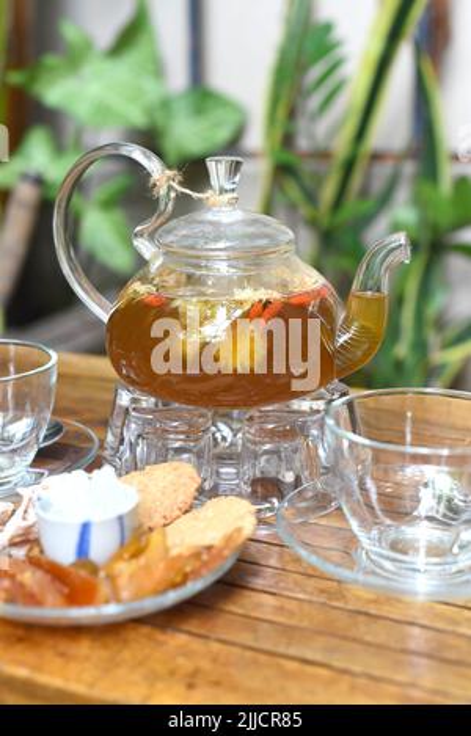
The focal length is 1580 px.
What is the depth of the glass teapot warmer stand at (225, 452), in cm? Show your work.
Edges: (103, 454), (323, 452)
Real size ≈ 12.4 cm
Apparent size = √((323 − 103)² + (454 − 452)²) = 220 px
Distance from the camera = focal length × real size / apparent size = 1580 × 12.4 / 220 = 89.1 cm
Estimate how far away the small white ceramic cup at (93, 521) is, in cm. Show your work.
Edges: (35, 516), (138, 516)
Real size ≈ 4.9 cm
Apparent size = 138 − 35 = 103 px
Distance from the camera = focal length × real size / apparent size = 1580 × 4.9 / 103 = 75.2 cm
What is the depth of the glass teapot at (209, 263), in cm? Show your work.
Edges: (55, 248), (411, 250)
Real size ≈ 19.7 cm
Apparent size = √((411 − 55)² + (250 − 248)²) = 356 px
Distance from the camera = focal length × real size / apparent size = 1580 × 19.7 / 356 = 87.4 cm
